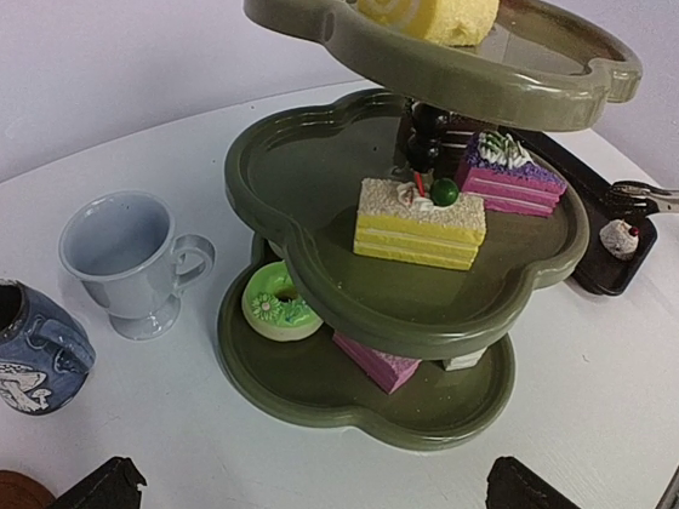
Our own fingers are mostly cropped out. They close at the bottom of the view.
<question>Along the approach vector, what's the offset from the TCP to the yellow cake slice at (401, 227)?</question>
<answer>12.8 cm</answer>
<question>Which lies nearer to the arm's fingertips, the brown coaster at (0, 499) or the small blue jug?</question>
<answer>the small blue jug</answer>
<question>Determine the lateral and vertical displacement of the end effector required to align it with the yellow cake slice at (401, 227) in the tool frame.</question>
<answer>right 4.2 cm, up 2.4 cm</answer>
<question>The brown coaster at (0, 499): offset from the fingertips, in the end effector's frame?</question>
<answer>left 23.0 cm, down 15.1 cm, forward 5.6 cm</answer>
